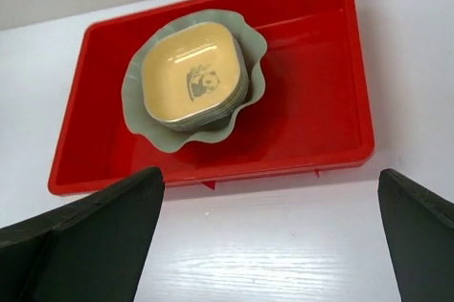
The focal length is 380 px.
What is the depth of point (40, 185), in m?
0.61
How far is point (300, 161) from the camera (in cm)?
42.0
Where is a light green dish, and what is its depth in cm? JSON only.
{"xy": [167, 140], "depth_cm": 50.7}
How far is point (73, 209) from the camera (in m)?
0.10
